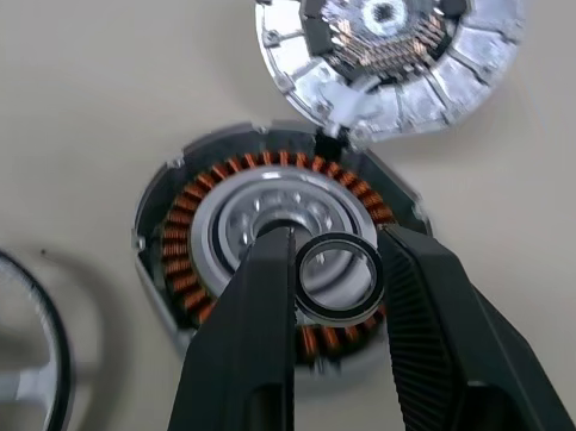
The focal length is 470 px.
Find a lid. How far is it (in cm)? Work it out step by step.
Location: (389, 11)
Edge pixels: (256, 25), (522, 25)
Span in pixels = 522 - 256 = 266 px
Physical span ~ 9.1 cm
Distance = focal length * physical span / span in pixels = 470 * 9.1 / 266 = 16.1 cm
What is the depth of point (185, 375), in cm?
6.2
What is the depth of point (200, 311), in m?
0.133
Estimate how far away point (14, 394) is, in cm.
11.2
